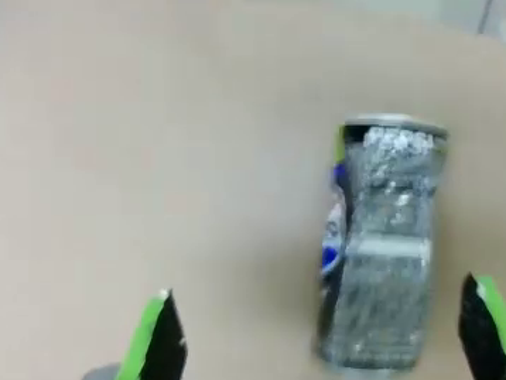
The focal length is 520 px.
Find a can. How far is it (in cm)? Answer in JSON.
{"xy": [392, 156], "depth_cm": 20.7}
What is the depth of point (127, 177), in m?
0.266
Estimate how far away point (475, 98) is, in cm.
25.2
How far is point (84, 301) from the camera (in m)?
0.269
